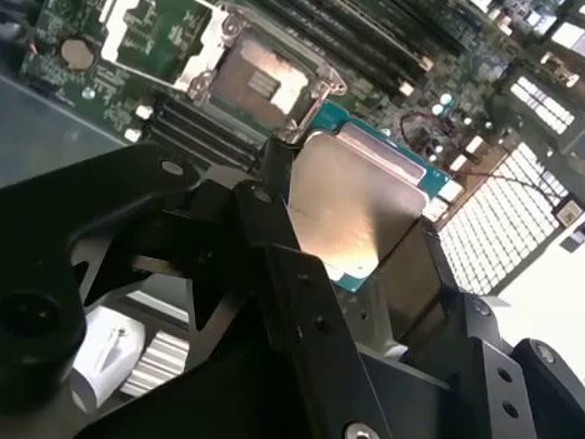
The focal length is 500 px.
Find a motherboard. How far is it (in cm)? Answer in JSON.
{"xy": [220, 25], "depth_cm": 31.9}
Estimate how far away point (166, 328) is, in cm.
26.7
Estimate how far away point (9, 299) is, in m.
0.062
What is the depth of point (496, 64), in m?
0.345
